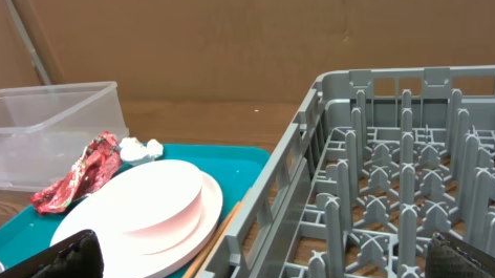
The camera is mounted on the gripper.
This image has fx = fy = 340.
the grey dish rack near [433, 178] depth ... 35 cm
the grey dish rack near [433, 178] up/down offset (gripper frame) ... down: 12 cm
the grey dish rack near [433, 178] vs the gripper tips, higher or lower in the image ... higher
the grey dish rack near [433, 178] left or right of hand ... right
